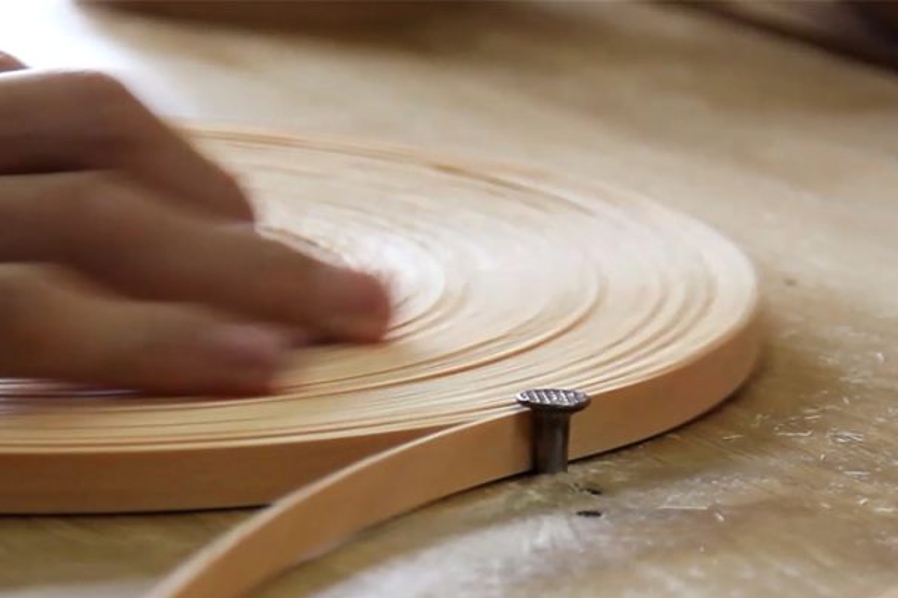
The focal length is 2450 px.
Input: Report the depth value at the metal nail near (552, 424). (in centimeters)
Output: 34.9
